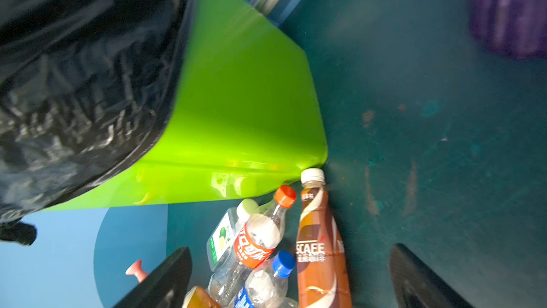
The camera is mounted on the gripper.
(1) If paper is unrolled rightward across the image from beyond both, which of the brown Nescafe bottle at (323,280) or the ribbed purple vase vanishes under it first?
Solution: The brown Nescafe bottle
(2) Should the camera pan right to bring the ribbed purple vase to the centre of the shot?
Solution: Yes
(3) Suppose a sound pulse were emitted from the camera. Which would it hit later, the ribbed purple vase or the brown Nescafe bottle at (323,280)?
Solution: The brown Nescafe bottle
